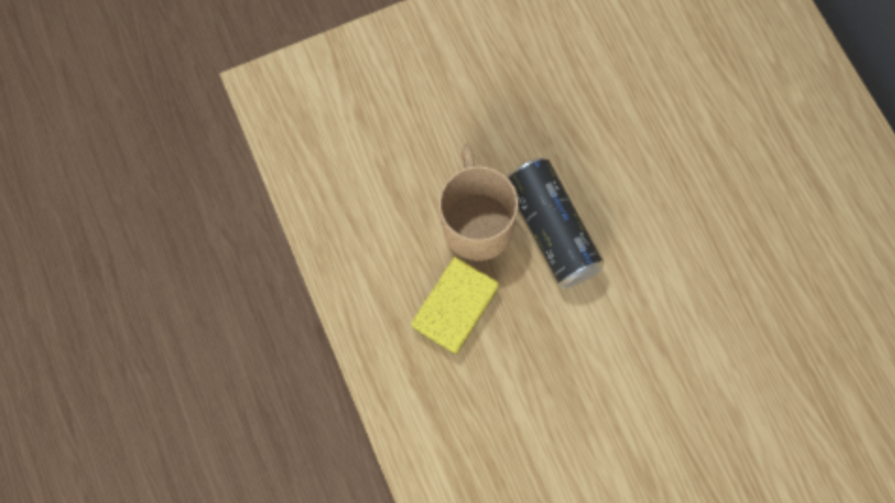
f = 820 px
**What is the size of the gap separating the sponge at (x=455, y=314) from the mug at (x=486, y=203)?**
about 0.008 metres

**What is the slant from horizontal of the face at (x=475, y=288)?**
about 0°

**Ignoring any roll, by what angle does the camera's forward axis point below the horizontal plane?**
about 74°

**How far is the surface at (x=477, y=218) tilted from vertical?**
about 90°

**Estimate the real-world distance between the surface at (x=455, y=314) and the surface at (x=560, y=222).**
about 0.143 metres

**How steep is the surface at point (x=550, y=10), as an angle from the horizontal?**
about 0°

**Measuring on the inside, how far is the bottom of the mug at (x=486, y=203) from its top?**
about 0.075 metres

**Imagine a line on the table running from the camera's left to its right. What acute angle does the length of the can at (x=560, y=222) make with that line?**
about 65°

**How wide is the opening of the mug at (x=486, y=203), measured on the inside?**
about 0.075 metres

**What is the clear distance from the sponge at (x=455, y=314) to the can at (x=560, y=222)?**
about 0.056 metres

